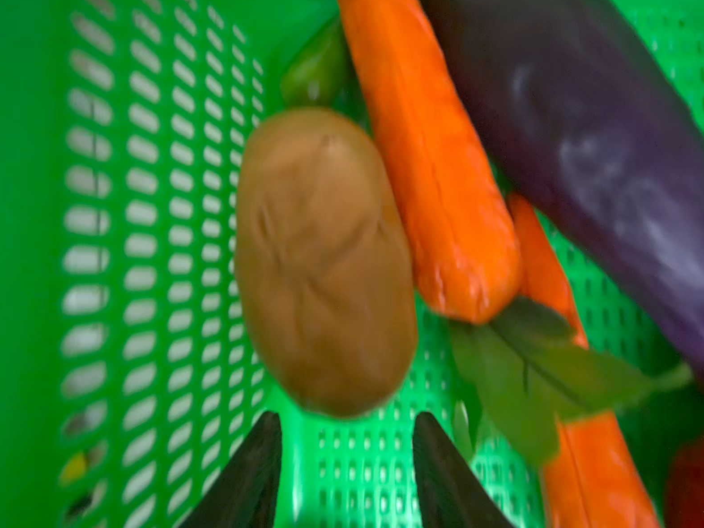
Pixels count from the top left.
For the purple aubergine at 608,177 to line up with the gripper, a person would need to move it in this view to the left.
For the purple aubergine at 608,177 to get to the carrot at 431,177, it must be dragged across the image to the left.
